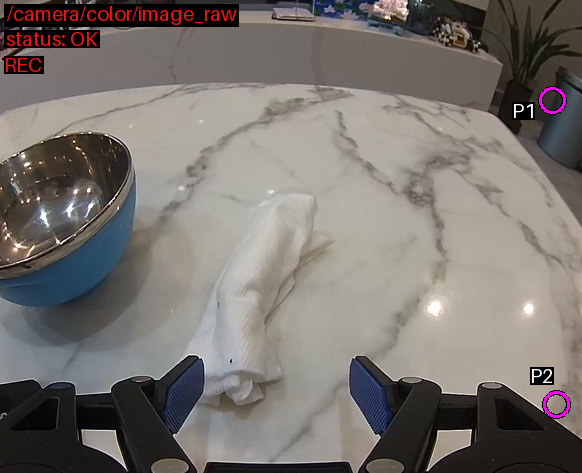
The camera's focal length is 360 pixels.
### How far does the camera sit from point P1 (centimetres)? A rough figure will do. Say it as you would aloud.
one hundred forty-six centimetres

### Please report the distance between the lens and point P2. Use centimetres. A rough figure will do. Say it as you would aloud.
eighteen centimetres

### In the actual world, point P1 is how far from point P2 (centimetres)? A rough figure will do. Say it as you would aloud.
one hundred ninety-four centimetres

